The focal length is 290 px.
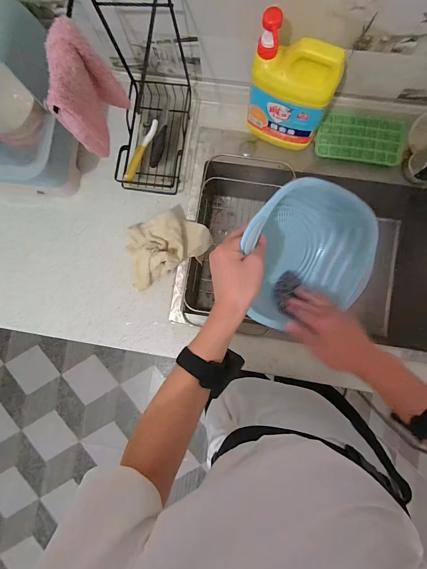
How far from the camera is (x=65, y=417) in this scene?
4.762 ft

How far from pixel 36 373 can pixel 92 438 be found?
0.424m

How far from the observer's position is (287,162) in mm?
661

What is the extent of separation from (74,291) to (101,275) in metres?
0.072

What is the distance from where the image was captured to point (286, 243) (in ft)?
1.749

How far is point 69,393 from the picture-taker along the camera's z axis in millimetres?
1460

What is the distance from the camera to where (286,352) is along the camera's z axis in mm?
641

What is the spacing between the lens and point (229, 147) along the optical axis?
0.665 m

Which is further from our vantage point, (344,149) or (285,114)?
(344,149)

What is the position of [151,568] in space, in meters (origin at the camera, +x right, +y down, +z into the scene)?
(-0.046, 0.209, 0.217)

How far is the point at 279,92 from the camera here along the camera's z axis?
1.689ft

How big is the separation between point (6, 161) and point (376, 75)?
762mm

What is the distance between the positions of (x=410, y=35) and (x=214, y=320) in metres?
0.551

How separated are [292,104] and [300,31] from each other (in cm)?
12.2

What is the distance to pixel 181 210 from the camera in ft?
2.163

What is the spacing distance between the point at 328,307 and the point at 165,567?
385 mm

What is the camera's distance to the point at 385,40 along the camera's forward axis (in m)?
0.485

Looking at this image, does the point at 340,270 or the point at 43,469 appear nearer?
the point at 340,270

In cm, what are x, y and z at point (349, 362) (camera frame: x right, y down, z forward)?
(20.2, 11.5, 43.8)

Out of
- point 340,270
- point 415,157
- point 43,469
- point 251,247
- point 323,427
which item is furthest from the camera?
point 43,469

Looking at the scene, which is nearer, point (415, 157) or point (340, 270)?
point (340, 270)

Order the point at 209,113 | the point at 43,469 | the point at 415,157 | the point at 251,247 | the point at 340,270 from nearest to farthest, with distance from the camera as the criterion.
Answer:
the point at 251,247 → the point at 340,270 → the point at 415,157 → the point at 209,113 → the point at 43,469

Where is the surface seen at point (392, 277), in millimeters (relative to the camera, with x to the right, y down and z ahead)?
(478, -19, 789)
